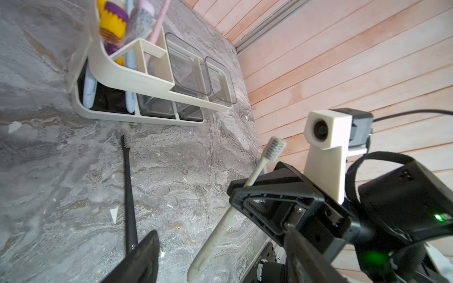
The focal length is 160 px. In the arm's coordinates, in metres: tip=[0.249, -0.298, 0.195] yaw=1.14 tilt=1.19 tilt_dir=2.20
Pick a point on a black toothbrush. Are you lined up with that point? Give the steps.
Black toothbrush: at (128, 191)
Spot straight below the gripper: (110, 234)
Error right in the image: about 0.008 m
Error up in the image: about 0.050 m
Image right, in the arm's axes = (cos(yaw), sin(yaw)) = (cos(1.14), sin(1.14)) = (0.418, 0.909)
Image up, in the arm's axes = (-sin(yaw), cos(yaw)) = (-0.909, 0.418)
Move = error right * image right + error up * image up = 0.008 * (0.418, 0.909) + 0.050 * (-0.909, 0.418) = (-0.042, 0.028) m
Goal = tip + move = (0.249, -0.298) + (-0.042, 0.028) = (0.207, -0.270) m
Length of the move = sqrt((-0.042)^2 + 0.028^2) = 0.050 m
Lined up (within 0.02 m)? 0.050 >= 0.02, so no
